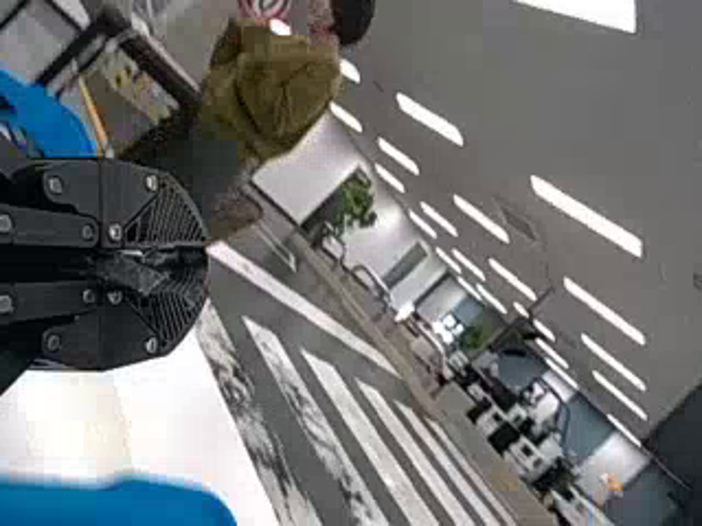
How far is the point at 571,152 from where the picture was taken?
3.702 m

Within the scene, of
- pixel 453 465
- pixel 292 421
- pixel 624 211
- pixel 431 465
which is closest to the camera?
pixel 292 421

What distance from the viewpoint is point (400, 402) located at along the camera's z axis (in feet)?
18.166

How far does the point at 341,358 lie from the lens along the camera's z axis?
487.7 centimetres

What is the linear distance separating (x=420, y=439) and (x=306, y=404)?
227.9cm

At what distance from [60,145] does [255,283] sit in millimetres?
3871

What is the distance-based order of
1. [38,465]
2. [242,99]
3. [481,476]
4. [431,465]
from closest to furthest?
[38,465], [242,99], [431,465], [481,476]

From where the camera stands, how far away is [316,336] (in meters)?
4.792

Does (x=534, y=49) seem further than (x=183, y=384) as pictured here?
Yes

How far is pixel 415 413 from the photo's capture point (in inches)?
224.94

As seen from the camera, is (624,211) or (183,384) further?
(624,211)

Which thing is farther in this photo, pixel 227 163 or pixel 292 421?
pixel 292 421

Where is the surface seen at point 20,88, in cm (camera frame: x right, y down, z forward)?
(-44.2, -23.4, 63.9)

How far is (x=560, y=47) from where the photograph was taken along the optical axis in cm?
292.8

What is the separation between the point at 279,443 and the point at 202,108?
5.453ft

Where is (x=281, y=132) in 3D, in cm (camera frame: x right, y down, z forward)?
(-22.4, -42.5, 155.1)

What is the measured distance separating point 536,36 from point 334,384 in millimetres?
2957

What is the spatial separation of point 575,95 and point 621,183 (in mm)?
818

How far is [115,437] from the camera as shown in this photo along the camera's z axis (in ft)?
1.251

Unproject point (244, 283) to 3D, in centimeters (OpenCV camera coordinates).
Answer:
(-92.2, 18.2, 415.3)

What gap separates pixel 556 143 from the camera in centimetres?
377.4

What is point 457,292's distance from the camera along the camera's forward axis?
771.8 centimetres

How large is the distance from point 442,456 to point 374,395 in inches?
41.79
